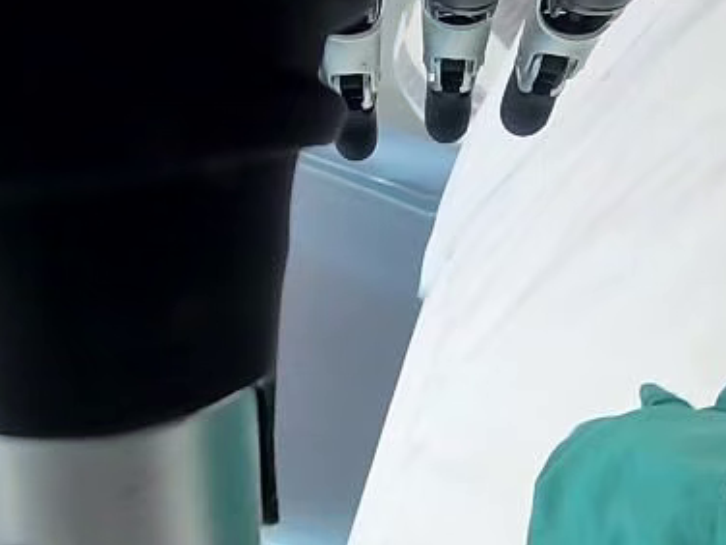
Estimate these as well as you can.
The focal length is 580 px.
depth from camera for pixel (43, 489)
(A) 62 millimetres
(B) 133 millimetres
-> (A)
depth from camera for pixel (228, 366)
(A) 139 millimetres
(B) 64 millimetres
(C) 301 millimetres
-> (B)
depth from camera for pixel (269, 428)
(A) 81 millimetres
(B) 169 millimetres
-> (A)
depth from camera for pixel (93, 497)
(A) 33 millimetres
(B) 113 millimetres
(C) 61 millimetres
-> (C)
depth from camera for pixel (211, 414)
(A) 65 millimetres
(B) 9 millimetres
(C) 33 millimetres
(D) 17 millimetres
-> (A)
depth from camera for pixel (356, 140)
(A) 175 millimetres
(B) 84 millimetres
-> (A)
